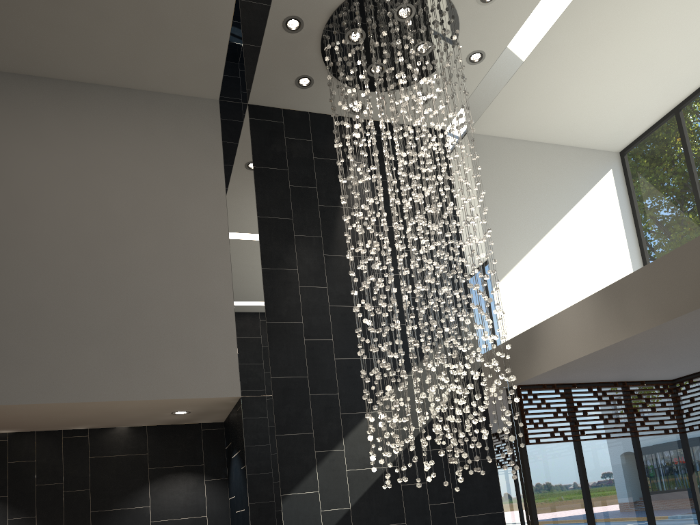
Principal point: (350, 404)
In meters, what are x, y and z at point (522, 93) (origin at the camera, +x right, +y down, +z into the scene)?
(1.90, -3.41, 6.48)

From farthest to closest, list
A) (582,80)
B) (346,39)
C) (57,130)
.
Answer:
1. (582,80)
2. (57,130)
3. (346,39)

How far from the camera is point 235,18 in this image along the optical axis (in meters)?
5.13

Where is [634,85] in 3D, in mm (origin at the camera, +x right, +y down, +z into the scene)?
(3153, -3534, 6544)

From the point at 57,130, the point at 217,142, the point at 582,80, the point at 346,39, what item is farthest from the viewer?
the point at 582,80

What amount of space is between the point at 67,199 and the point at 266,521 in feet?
11.3

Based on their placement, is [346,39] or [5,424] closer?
[346,39]

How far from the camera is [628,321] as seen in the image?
15.9 feet

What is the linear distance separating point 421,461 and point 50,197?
4.25 m

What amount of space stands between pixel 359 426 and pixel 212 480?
1.87 metres

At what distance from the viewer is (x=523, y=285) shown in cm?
684

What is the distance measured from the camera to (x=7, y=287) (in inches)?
199

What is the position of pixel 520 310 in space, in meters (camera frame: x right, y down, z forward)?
(1.95, -1.07, 6.75)

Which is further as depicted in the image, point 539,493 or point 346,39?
point 539,493

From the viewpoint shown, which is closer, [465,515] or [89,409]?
[89,409]

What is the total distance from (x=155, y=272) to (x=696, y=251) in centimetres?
448

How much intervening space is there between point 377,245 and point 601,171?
14.7 feet

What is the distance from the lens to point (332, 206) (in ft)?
20.5

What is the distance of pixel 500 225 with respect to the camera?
6.92 meters

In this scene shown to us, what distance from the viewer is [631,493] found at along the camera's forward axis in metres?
6.71

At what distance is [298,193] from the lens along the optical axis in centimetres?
614

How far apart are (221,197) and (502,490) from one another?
413 cm

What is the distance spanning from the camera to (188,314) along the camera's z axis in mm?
5498
